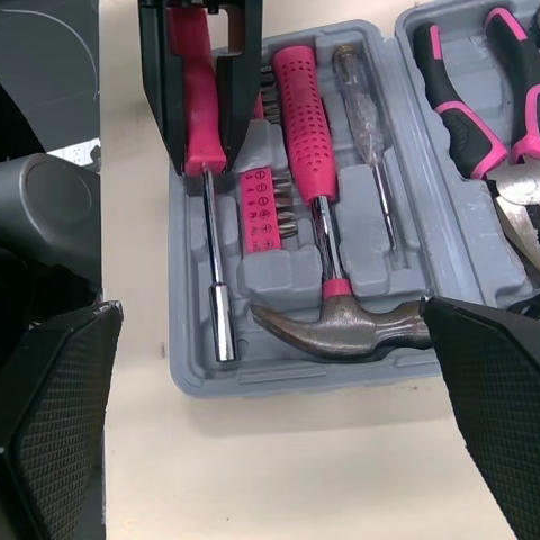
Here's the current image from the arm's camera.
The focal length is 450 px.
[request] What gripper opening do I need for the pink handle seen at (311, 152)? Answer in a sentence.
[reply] The width of the pink handle seen at (311, 152) is 2.1 cm.
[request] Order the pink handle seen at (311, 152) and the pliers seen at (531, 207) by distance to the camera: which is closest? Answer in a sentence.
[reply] Between the pink handle seen at (311, 152) and the pliers seen at (531, 207), the lens is nearest to the pliers.
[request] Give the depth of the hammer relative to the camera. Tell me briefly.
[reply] The hammer sits 17.9 cm from the camera.
